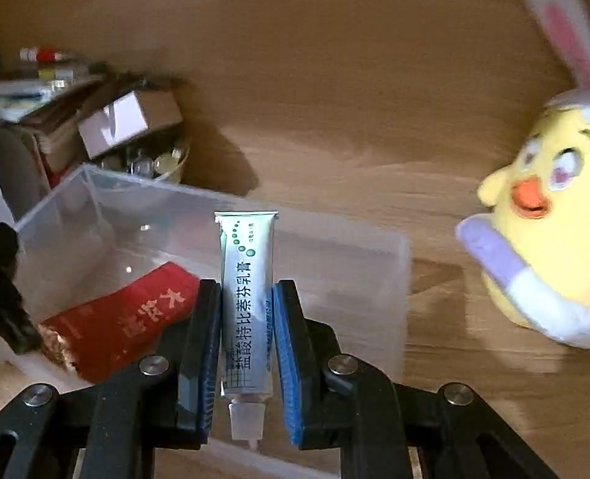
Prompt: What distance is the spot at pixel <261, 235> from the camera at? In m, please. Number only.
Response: 0.130

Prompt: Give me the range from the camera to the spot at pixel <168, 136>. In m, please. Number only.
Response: 0.335

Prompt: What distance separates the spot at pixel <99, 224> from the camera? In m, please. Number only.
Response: 0.302

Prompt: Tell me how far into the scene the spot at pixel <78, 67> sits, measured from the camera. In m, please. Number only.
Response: 0.296

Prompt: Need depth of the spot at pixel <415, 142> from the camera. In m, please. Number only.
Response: 0.327

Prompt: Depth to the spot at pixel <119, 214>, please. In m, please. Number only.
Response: 0.298

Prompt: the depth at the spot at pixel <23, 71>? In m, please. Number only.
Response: 0.304

